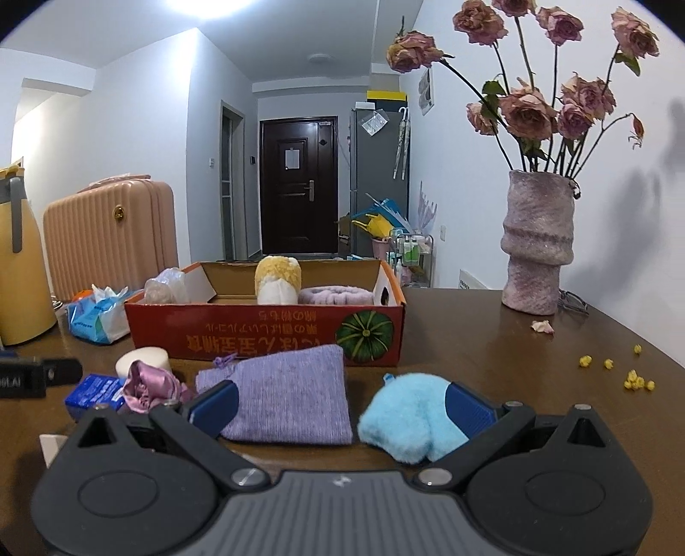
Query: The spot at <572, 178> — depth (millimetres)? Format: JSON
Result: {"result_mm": 395}
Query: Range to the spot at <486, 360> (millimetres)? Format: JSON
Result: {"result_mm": 346}
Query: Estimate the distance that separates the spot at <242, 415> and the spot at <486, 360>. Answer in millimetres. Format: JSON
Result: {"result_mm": 274}
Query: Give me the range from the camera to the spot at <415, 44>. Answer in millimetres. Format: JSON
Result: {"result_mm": 279}
